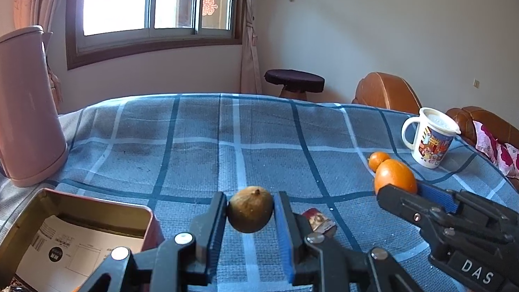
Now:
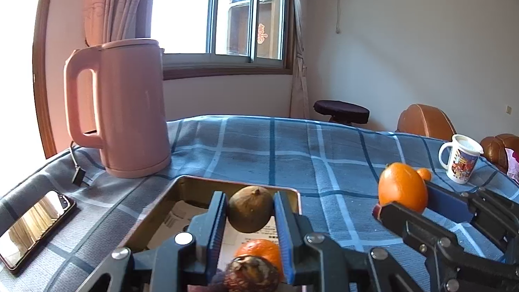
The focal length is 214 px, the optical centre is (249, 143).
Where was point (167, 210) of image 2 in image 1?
[34, 229]
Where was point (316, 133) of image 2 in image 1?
[231, 110]
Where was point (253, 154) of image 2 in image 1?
[147, 145]
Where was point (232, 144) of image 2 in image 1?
[126, 133]
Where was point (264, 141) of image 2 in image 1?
[163, 127]
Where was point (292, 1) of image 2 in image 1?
out of view
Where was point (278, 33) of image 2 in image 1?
[227, 3]
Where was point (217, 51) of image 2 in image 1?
[157, 25]
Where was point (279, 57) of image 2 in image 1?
[228, 27]
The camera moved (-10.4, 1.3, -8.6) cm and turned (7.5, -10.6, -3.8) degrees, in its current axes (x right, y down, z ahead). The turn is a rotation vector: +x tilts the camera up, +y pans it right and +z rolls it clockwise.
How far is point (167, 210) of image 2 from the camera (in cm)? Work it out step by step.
In image 1: (34, 229)
Lens distortion: too large to triangulate
Depth ≈ 22.7 cm
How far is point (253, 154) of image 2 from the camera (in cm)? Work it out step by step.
In image 1: (147, 145)
Lens distortion: too large to triangulate
Depth ≈ 40.2 cm
